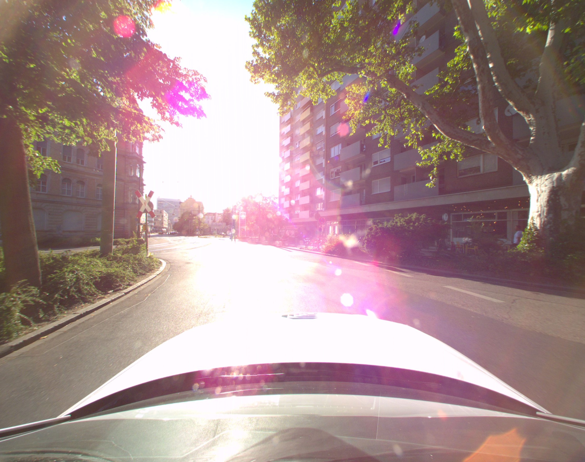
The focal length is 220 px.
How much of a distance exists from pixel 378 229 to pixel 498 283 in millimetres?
5858

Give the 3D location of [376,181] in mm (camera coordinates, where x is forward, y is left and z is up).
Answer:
(22082, -8025, 4754)

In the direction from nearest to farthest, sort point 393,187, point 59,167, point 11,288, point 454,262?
point 11,288 → point 59,167 → point 454,262 → point 393,187

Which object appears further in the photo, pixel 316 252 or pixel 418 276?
pixel 316 252

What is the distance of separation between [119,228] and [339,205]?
107 ft

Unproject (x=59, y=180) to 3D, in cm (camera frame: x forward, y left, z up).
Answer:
(2701, 2925, 596)

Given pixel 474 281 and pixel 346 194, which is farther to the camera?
pixel 346 194

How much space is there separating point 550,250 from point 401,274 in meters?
4.24

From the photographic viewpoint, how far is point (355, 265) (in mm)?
10303

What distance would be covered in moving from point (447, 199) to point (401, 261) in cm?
770

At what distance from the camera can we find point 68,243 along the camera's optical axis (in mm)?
23037

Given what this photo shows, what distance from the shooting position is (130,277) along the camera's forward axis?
6298 mm

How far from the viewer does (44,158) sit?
4.95 meters

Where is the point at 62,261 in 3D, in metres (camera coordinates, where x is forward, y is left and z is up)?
(5.29, 5.66, -0.76)

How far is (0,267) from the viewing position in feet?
12.6

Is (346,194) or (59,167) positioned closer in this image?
(59,167)

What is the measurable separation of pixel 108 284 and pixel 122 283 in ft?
1.02

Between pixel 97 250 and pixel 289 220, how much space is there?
3670 cm

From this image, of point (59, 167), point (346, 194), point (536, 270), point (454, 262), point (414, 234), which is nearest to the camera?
point (59, 167)

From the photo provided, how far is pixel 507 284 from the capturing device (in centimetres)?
652

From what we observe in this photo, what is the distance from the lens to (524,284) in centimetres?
655

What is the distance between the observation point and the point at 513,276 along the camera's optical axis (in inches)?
276

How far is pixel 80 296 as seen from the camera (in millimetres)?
4550
